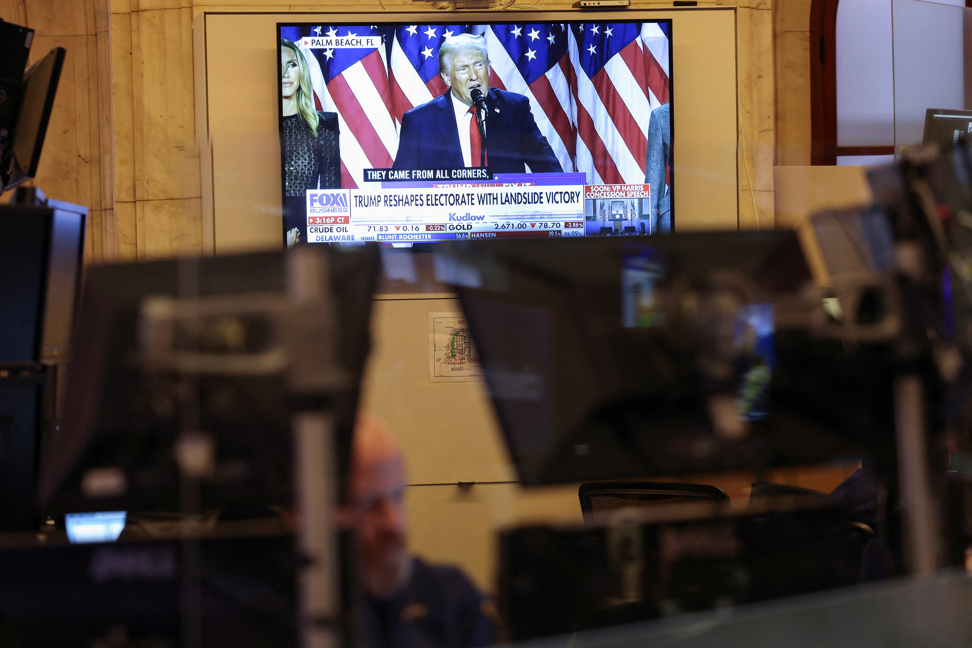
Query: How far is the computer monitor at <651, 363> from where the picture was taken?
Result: The scene depth at the computer monitor at <651, 363> is 1.54 m.
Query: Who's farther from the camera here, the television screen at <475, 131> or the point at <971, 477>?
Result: Of the television screen at <475, 131> and the point at <971, 477>, the one sitting further away is the television screen at <475, 131>.
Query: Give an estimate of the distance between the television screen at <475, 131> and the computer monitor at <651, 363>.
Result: The vector from the television screen at <475, 131> to the computer monitor at <651, 363> has a length of 1.89 m.
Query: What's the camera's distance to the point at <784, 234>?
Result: The point at <784, 234> sits 1.58 m from the camera.
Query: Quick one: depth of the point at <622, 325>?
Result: The picture puts the point at <622, 325> at a depth of 1.54 m.
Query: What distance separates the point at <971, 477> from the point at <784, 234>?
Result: As the crow flies, the point at <971, 477> to the point at <784, 234> is 0.47 m.
